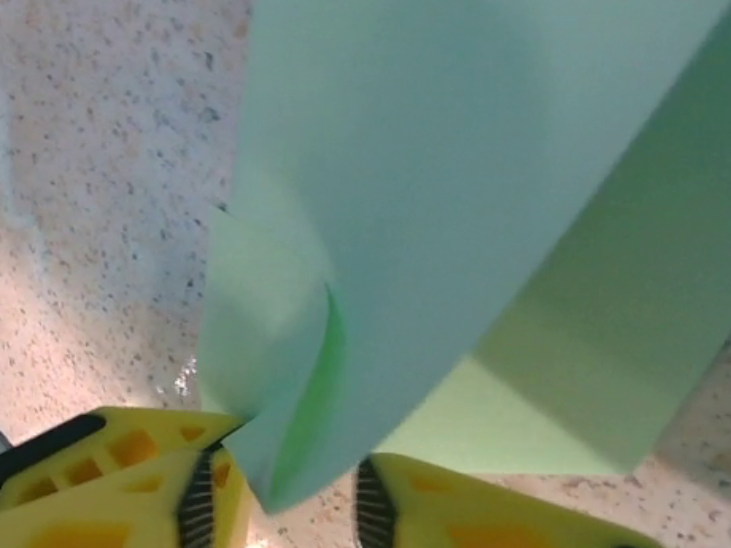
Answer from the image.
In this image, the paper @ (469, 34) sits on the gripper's right.
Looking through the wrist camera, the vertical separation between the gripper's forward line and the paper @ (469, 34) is 6.0 centimetres up.
